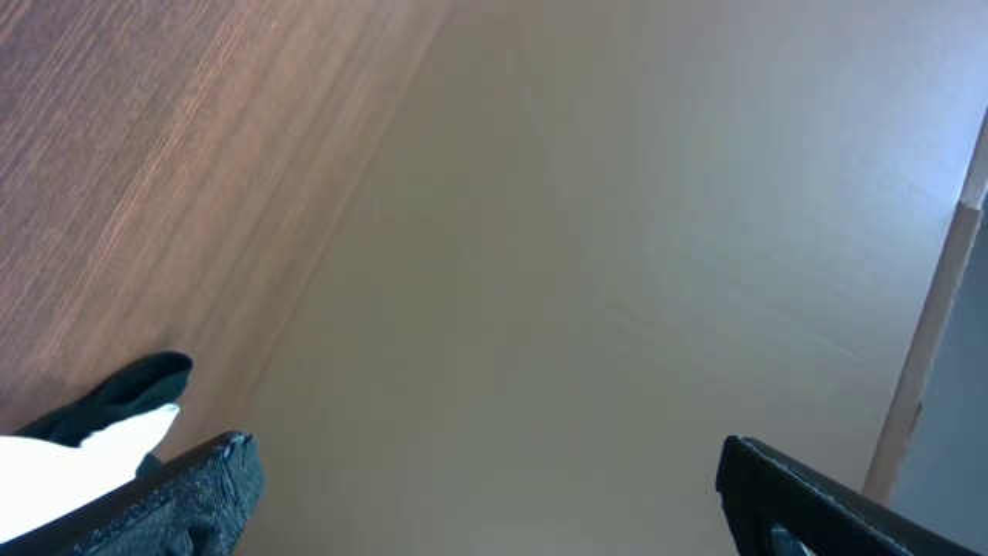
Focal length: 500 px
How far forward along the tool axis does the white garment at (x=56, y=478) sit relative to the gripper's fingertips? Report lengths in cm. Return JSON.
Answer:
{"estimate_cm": 9.8}
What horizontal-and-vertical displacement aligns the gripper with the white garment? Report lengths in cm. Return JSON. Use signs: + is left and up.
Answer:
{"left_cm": 20.2, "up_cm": -11.0}
